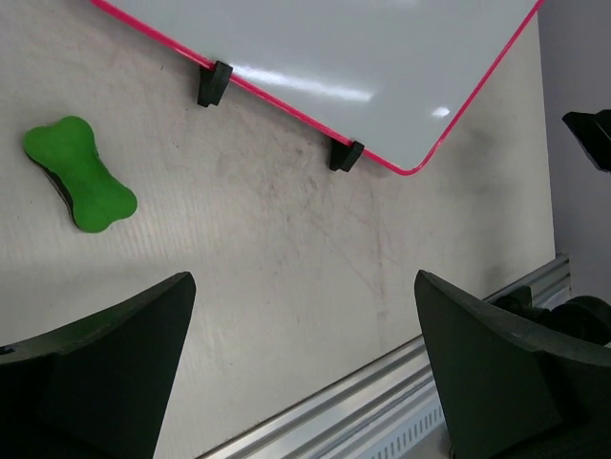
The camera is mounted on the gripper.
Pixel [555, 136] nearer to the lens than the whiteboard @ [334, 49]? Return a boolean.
False
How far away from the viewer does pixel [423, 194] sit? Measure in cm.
About 48.0 cm.
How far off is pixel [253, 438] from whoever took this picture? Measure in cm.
About 33.1 cm.
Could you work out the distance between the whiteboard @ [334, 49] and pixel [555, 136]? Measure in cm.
About 66.1 cm.
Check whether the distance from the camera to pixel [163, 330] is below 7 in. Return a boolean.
True
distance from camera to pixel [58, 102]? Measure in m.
About 0.246 m.
